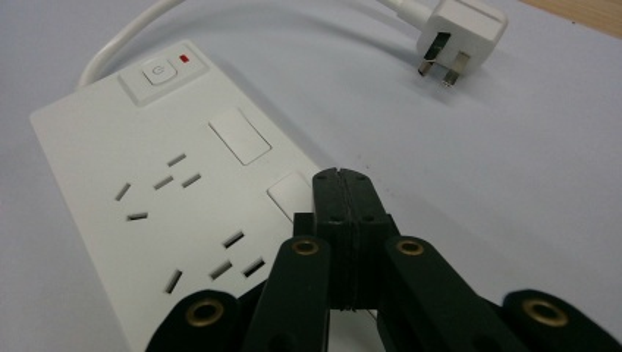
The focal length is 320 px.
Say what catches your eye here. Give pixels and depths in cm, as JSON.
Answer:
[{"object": "plug", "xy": [461, 30], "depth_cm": 15.5}, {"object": "power strip", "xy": [147, 220], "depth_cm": 11.6}]

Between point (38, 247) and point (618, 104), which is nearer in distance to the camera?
point (38, 247)

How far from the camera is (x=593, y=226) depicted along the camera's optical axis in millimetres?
133

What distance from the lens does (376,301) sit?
7.9cm

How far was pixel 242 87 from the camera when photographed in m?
0.18

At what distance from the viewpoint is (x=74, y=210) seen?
4.73 inches

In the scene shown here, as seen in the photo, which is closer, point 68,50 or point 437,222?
point 437,222

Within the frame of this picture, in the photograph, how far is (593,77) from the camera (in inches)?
7.02

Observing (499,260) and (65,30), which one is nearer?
(499,260)

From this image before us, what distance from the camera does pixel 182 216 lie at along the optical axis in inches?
4.58

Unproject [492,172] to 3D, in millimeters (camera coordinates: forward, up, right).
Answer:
(149, 2, 85)

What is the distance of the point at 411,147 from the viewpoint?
15.8cm

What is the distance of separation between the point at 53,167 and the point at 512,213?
0.20m

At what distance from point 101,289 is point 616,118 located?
0.836 ft

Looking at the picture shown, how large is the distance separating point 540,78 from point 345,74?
0.361 feet

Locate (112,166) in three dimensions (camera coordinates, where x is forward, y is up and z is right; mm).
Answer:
(130, 4, -81)

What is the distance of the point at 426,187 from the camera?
0.15 m

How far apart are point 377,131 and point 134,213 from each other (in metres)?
0.12
